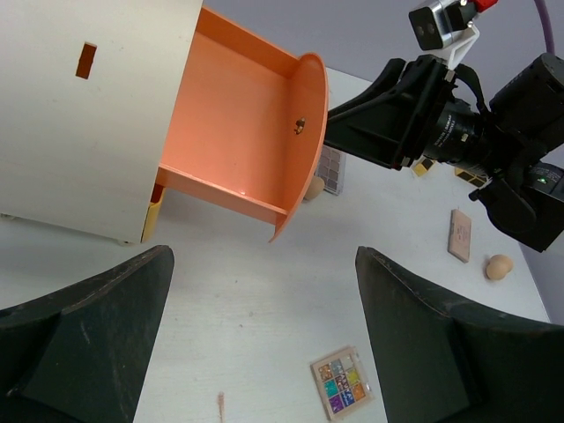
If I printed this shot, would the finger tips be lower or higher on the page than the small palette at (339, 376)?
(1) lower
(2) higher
2
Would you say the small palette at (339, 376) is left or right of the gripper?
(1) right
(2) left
1
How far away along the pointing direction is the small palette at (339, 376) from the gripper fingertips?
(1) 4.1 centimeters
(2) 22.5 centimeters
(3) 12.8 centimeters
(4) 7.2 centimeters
1
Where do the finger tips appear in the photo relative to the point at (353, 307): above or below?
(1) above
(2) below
1
